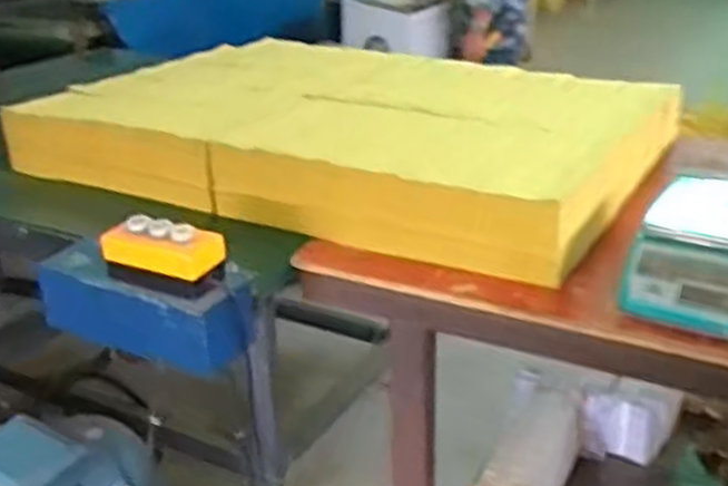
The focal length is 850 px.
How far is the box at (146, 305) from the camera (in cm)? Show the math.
Edges: (42, 263), (255, 329)
Real size ≈ 30.3 cm
Size in the image = √((255 - 42)² + (329 - 263)²) = 223 px
Distance = focal length × real size / size in the image = 850 × 30.3 / 223 = 115.5 cm
